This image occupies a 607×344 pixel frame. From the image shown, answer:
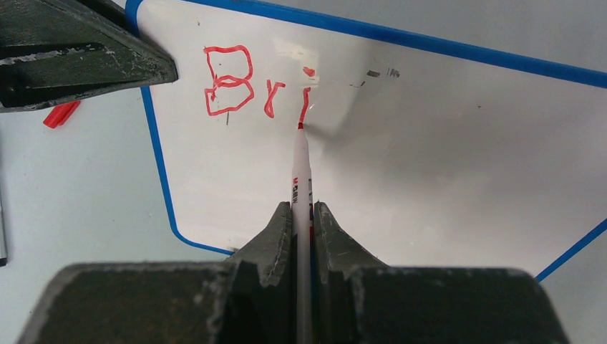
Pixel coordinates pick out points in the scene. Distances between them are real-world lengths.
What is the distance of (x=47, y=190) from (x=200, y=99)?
24.5 cm

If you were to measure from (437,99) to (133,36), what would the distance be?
152mm

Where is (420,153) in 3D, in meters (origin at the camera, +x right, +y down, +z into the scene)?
(0.066, -0.012, 0.178)

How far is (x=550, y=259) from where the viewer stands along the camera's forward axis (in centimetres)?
21.2

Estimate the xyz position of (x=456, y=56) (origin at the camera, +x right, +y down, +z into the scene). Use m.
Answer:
(0.069, -0.054, 0.140)

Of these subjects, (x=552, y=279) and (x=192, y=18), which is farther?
(x=552, y=279)

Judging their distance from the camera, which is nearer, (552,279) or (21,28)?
(21,28)

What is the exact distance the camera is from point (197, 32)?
0.15m

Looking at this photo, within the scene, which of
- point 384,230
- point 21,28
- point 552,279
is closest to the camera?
point 21,28

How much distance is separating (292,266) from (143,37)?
0.486 ft

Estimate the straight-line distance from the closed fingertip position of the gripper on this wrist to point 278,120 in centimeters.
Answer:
5.9

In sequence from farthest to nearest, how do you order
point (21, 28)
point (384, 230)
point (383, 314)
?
point (384, 230), point (21, 28), point (383, 314)

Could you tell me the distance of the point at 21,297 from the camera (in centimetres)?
29.1

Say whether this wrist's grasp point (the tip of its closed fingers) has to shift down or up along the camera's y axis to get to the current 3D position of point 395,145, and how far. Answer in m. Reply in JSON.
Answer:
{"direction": "up", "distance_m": 0.033}

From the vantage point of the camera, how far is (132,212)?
303mm

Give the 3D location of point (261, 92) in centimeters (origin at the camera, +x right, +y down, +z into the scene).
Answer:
(-2.4, -4.4, 17.0)

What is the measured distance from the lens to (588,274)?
28.9cm

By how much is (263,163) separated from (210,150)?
0.115 ft

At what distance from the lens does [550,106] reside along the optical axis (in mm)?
147

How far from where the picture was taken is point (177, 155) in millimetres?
208

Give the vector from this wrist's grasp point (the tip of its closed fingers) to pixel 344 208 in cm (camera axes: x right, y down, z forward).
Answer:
(2.8, 0.7, 6.9)

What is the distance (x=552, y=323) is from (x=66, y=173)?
387 millimetres

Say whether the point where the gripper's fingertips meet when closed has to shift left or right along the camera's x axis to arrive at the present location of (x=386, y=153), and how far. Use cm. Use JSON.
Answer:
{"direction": "right", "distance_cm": 4.8}

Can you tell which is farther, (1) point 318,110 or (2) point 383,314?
(1) point 318,110

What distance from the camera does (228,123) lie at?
0.19m

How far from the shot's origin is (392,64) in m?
0.15
